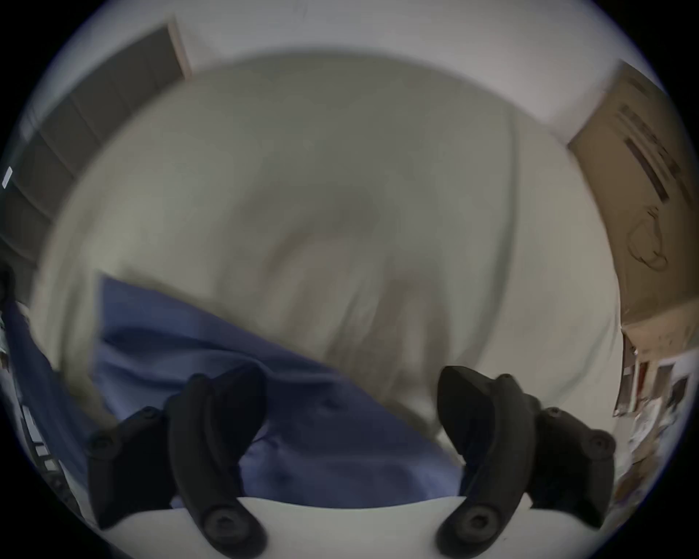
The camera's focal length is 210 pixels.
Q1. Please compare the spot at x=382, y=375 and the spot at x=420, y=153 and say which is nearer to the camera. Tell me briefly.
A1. The spot at x=382, y=375.

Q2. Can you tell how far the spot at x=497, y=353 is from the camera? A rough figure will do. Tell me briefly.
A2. Estimated at 103 mm.

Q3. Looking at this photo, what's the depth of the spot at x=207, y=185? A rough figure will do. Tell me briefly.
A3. Roughly 128 mm from the viewpoint.

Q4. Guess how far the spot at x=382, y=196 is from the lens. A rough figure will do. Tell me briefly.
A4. 131 mm, roughly.

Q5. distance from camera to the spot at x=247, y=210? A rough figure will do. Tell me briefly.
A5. Somewhere near 122 mm.

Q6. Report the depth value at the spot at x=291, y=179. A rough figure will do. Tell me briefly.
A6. Around 132 mm.

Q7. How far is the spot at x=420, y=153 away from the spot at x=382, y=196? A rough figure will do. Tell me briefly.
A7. Around 69 mm.

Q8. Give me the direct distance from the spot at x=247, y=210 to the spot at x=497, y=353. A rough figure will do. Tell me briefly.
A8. I'd say 185 mm.

